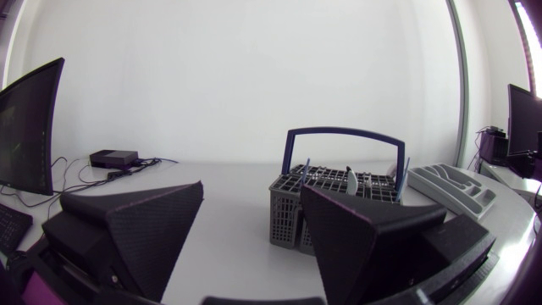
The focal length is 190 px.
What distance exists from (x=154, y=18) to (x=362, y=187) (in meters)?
1.021

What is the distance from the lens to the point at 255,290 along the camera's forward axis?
21.4cm

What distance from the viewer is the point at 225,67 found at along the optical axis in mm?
741

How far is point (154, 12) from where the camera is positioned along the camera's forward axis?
2.187 feet

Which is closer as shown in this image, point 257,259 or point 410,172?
point 257,259

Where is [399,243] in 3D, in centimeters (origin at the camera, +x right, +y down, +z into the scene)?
(3.7, 2.9, 3.7)

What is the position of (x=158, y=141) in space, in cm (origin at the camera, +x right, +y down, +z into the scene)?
(-47.5, 1.7, 78.4)

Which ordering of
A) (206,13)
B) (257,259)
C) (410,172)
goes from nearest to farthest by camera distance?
(257,259)
(410,172)
(206,13)

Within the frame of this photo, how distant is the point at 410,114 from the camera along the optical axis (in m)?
0.820

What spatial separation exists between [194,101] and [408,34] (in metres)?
1.195

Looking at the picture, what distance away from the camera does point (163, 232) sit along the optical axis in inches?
2.53

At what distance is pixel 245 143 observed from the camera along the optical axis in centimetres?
80.4

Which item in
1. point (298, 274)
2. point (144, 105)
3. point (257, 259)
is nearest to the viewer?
point (298, 274)

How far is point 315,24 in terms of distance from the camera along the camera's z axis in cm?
72.0

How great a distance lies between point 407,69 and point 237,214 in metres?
1.063

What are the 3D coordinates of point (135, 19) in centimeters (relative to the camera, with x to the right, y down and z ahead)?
(-63.5, -59.5, 66.4)

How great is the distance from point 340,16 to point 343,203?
941mm

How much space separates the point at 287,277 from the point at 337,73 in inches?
30.77

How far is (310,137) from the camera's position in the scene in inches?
32.05

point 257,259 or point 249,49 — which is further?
point 249,49

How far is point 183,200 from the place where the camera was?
84 millimetres

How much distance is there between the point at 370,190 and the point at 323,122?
555 mm
